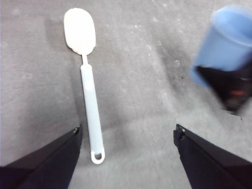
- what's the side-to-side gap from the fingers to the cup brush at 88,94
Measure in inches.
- From here, 2.6in left.
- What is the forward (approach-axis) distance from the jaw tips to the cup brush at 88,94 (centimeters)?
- Still 15.5cm.
